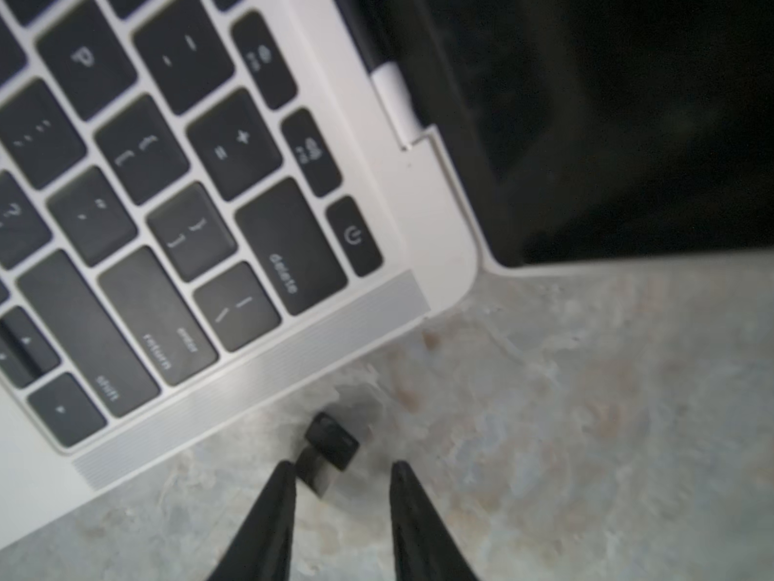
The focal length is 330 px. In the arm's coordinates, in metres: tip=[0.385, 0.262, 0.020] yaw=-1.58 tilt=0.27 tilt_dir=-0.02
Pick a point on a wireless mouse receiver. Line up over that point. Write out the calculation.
Wireless mouse receiver: at (329, 445)
Going straight down, the gripper lands at: (348, 468)
Gap right in the picture ≈ -0.006 m
Gap up in the picture ≈ 0.007 m
Picture right, in the arm's axes = (cos(yaw), sin(yaw)) = (cos(-1.58), sin(-1.58)) = (-0.009, -1.000)
Picture up, in the arm's axes = (-sin(yaw), cos(yaw)) = (1.000, -0.009)
Move = gap right · picture right + gap up · picture up = -0.006 · (-0.009, -1.000) + 0.007 · (1.000, -0.009) = (0.007, 0.006) m
Target = tip + move = (0.385, 0.262) + (0.007, 0.006) = (0.392, 0.268) m
Length of the move = √(0.007² + 0.006²) = 0.009 m
Lined up to begin with (within 0.02 m)? 0.009 < 0.02, so yes
